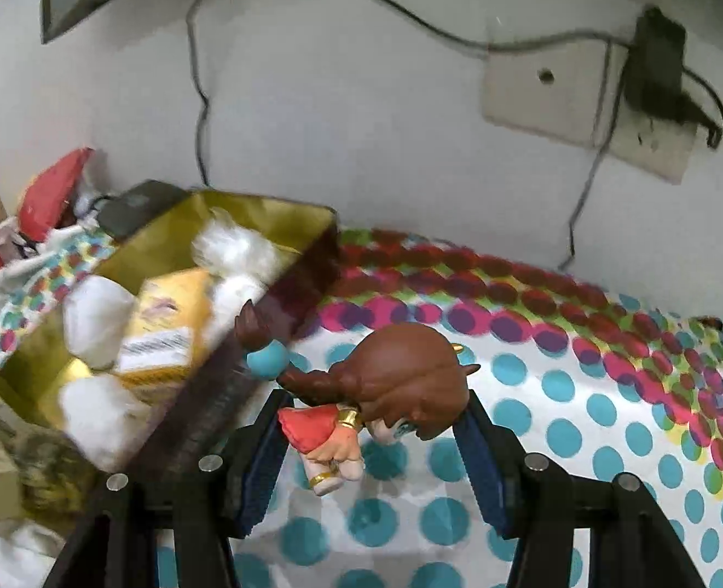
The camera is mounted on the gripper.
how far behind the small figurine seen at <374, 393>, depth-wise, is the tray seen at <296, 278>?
109 mm
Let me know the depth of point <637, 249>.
216 mm
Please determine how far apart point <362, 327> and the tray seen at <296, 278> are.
56 mm
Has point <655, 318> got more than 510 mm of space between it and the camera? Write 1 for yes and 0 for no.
0
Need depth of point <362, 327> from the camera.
223 mm
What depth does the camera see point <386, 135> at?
259 mm
